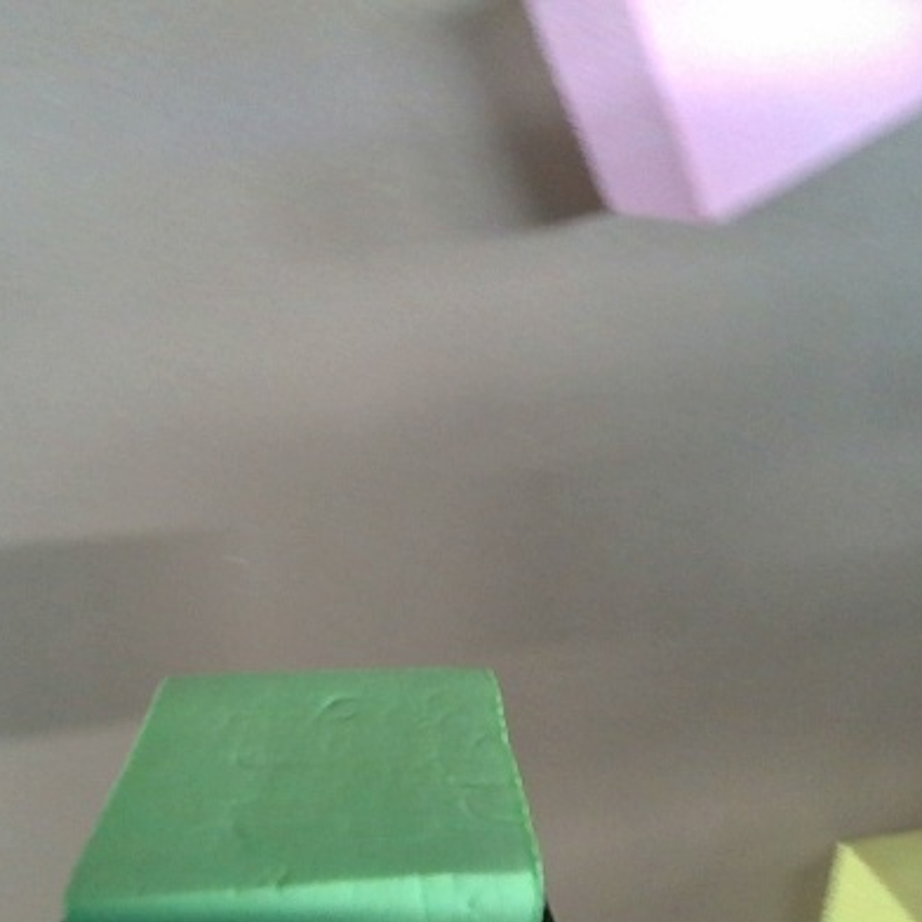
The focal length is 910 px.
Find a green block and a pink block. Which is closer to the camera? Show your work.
Green block: at (306, 892), depth ≈ 11.1 cm
Pink block: at (704, 104), depth ≈ 19.6 cm
Depths: 11.1 < 19.6
Answer: green block
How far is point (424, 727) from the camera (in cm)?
14.5
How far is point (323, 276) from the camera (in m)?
0.258
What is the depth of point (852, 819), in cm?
37.5
